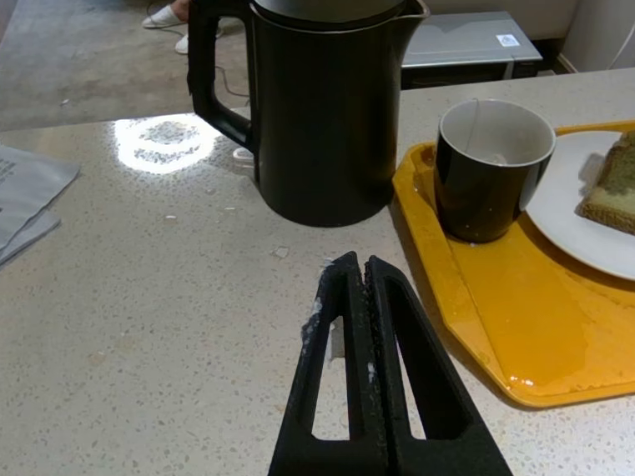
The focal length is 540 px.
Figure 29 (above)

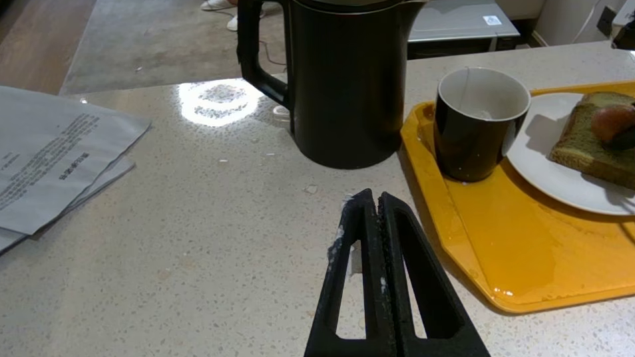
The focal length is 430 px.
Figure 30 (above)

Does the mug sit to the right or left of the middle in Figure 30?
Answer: right
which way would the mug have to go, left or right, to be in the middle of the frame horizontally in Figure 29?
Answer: left
